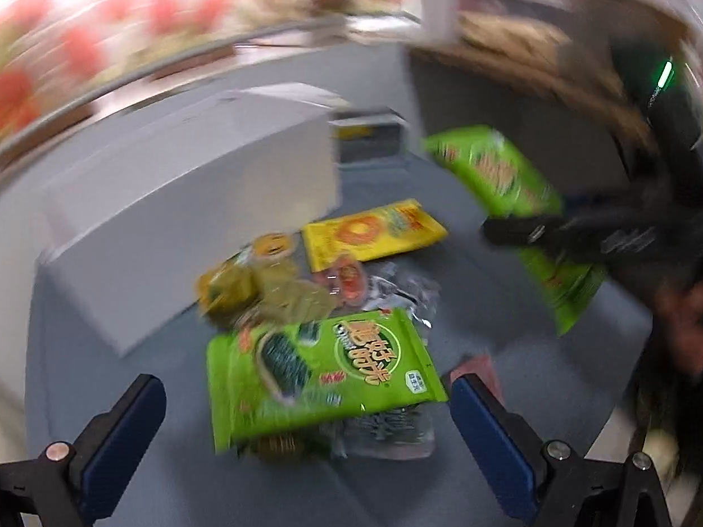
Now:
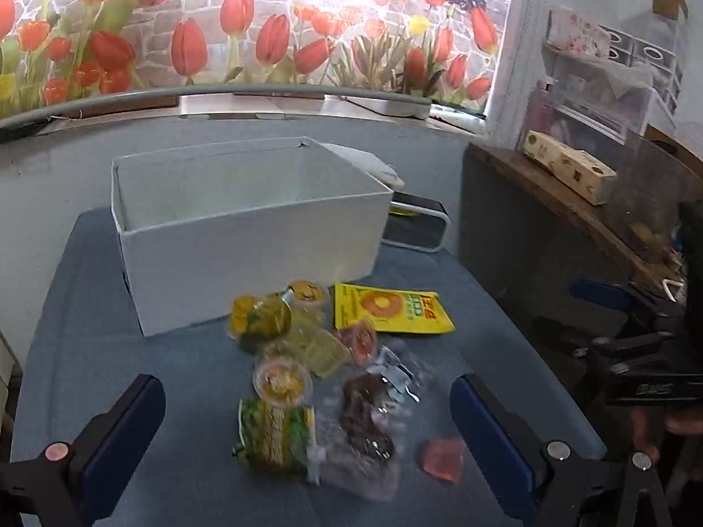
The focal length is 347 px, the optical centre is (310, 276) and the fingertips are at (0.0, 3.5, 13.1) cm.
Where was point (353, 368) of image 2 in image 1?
[346, 312]
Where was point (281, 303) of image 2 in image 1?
[241, 266]
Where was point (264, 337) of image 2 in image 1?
[233, 311]
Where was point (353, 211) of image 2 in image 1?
[294, 143]
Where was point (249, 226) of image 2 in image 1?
[186, 194]
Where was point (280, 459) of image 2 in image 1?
[291, 444]
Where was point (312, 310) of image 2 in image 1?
[281, 262]
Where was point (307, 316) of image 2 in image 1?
[278, 270]
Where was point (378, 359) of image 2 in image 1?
[372, 292]
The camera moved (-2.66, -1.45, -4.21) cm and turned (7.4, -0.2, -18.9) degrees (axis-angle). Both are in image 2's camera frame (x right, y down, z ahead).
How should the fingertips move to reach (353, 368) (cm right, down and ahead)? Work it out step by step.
In image 1: (346, 312)
Lens distortion: small
With the camera's turn undone = (346, 312) rotated by (-7.4, 0.2, 18.9) degrees = (327, 368)
Disparity in x = 327 − 353 = -26 px
Pixels from centre = 327 − 310 = 17 px
Depth = (focal length × move right − pixels from centre × move ahead) ÷ disparity = (347 × (-2.66) − 17 × (-4.21)) ÷ (-26) = (-923.02 − (-71.57)) ÷ (-26) = -851.45 ÷ (-26) = 32.7 cm
Right of the camera ≈ 4.2 cm
Down from the camera ≈ 9.0 cm
Offset = (right, down, depth) − fingertips = (4.2, 9.0, 32.7) − (0.0, 3.5, 13.1) = (4.2, 5.5, 19.6) cm
Between the fingers? no
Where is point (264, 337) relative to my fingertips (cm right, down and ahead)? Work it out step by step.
In image 1: (233, 311)
Lens distortion: small
With the camera's turn undone = (233, 311) rotated by (-7.4, 0.2, 18.9) degrees = (218, 329)
Disparity in x = 218 − 264 = -46 px
Pixels from centre = 218 − 310 = -92 px
Depth = (focal length × move right − pixels from centre × move ahead) ÷ disparity = (347 × (-2.66) − (-92) × (-4.21)) ÷ (-46) = (-923.02 − 387.32) ÷ (-46) = -1310.34 ÷ (-46) = 28.5 cm
Right of the camera ≈ -3.8 cm
Down from the camera ≈ 5.2 cm
Offset = (right, down, depth) − fingertips = (-3.8, 5.2, 28.5) − (0.0, 3.5, 13.1) = (-3.8, 1.7, 15.4) cm
Between the fingers? no
